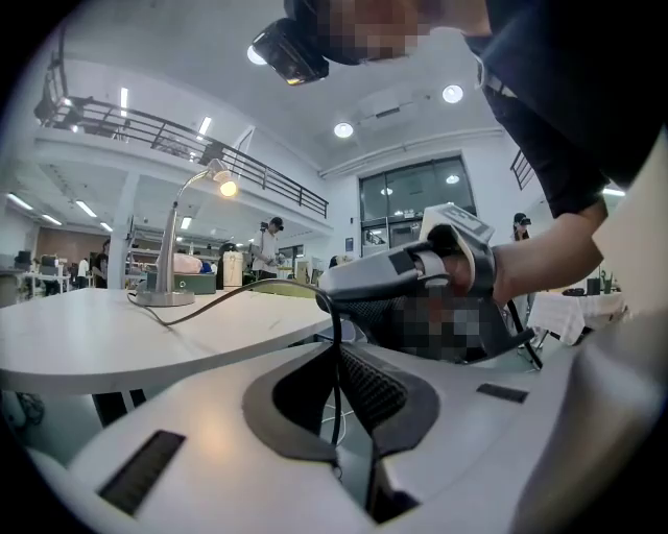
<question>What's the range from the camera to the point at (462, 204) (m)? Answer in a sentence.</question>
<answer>The z-distance from the camera to the point at (462, 204) is 3.424 m.</answer>
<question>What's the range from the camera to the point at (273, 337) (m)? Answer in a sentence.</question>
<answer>The z-distance from the camera to the point at (273, 337) is 0.158 m.</answer>
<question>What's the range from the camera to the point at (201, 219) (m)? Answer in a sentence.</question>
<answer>The z-distance from the camera to the point at (201, 219) is 3.352 m.</answer>
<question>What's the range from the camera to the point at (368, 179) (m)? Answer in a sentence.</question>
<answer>The z-distance from the camera to the point at (368, 179) is 4.958 m.</answer>
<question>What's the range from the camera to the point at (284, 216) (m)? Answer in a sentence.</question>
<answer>The z-distance from the camera to the point at (284, 216) is 3.699 m.</answer>
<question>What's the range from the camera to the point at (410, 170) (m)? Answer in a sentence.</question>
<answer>The z-distance from the camera to the point at (410, 170) is 4.220 m.</answer>
